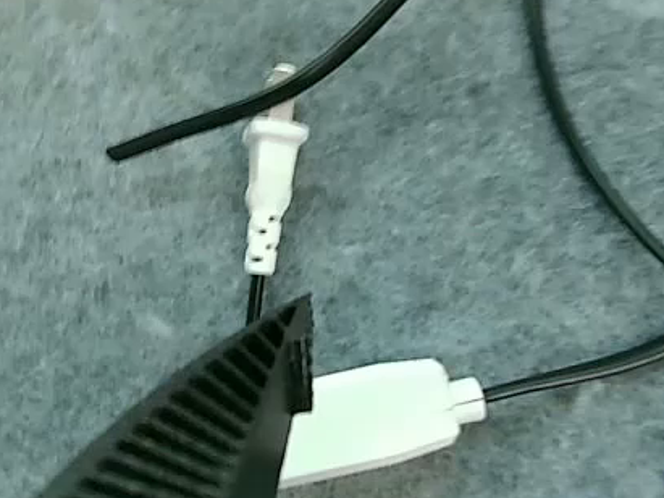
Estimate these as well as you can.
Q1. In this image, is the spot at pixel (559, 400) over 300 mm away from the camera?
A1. no

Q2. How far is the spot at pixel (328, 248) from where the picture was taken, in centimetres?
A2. 19.2

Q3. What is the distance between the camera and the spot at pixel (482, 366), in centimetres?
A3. 18.0

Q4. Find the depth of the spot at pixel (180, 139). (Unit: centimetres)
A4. 19.3

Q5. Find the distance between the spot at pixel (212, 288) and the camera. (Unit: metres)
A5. 0.196

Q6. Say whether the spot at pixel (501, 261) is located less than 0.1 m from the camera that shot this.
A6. no

